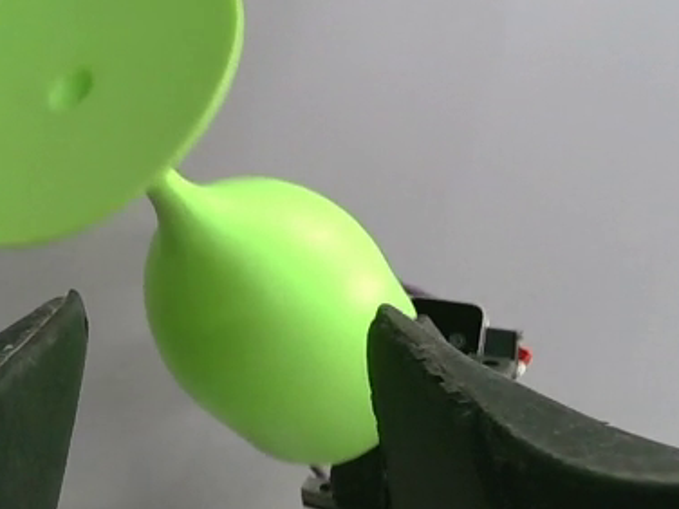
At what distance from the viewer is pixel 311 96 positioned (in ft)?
1.814

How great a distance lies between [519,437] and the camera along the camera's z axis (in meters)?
0.084

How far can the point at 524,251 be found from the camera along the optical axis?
60.8cm

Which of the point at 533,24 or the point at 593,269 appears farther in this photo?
the point at 593,269

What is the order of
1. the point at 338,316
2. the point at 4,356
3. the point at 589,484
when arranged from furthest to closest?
the point at 338,316
the point at 4,356
the point at 589,484

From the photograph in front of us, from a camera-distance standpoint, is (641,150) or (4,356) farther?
(641,150)

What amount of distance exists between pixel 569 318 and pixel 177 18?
1.824ft

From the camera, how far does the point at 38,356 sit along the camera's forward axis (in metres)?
0.113

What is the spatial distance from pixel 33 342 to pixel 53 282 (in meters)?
0.504

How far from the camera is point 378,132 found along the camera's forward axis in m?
0.567

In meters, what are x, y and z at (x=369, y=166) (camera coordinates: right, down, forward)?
(0.023, -0.070, 0.575)

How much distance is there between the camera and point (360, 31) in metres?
0.541

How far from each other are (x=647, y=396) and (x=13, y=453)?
64.5 cm

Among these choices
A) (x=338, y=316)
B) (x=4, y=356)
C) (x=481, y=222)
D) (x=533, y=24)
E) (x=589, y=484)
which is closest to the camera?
(x=589, y=484)

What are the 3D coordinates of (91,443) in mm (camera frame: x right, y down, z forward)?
(-226, 173, 625)

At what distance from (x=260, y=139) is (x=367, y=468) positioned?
1.127 ft

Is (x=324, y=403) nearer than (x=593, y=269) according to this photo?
Yes

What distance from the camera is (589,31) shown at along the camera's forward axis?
556mm

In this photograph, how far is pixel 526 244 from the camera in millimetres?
605

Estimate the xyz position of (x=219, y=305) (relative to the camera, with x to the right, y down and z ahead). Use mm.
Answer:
(-32, 14, 185)

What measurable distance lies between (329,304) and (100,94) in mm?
93

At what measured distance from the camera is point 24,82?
0.439 ft

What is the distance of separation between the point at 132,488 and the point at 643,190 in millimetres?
510
